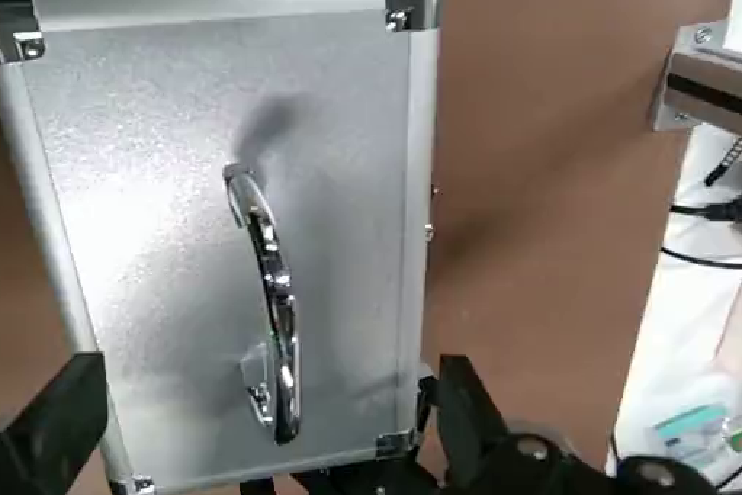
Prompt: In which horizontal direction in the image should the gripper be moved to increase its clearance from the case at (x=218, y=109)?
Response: Right

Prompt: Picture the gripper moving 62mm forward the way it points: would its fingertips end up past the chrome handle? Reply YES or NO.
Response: YES

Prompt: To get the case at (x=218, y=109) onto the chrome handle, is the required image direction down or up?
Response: Down

